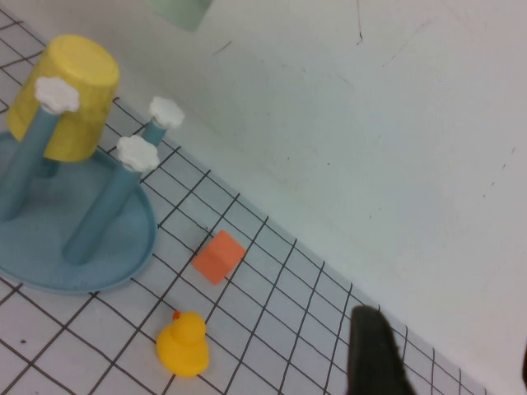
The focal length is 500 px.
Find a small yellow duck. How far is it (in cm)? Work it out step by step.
Pixel: (182, 346)
Opposite edges: (182, 313), (182, 376)
Size in pixels = 376 - 313 = 63 px
Actual size ~ 4.9 cm
Distance = focal length * actual size / size in pixels = 500 * 4.9 / 63 = 38.9 cm
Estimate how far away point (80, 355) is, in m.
0.36
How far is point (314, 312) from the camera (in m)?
0.53
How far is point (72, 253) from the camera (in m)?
0.39
